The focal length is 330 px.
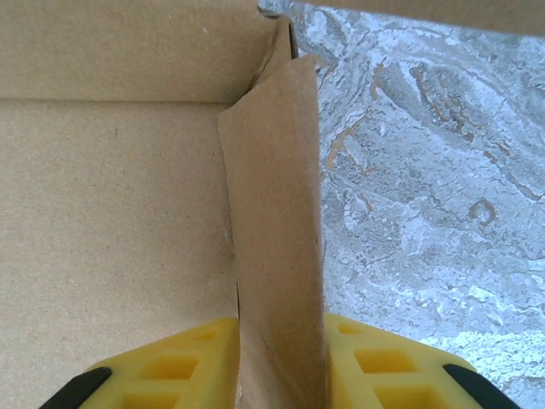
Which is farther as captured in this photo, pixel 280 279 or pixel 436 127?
pixel 436 127

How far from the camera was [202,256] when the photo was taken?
114mm

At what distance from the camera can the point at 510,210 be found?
14.9cm

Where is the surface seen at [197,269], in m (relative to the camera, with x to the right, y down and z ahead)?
(-0.026, 0.022, 0.113)

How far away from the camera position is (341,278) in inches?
5.07

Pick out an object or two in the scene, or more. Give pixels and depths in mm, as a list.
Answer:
- upright side wall (277,213): 73 mm

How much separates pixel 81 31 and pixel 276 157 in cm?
5.4

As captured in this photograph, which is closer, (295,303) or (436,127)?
(295,303)

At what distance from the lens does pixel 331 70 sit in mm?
121

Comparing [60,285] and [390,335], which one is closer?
[390,335]

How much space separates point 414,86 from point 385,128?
0.84 inches

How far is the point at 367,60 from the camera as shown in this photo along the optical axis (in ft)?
0.41

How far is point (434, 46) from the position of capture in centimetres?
13.2

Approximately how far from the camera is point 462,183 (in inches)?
5.55

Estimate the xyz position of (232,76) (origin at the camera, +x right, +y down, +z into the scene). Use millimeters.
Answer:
(-12, -37, 96)

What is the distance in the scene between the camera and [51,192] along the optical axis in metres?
0.10

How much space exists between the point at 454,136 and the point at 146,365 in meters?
0.14

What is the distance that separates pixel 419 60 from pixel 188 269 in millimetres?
119
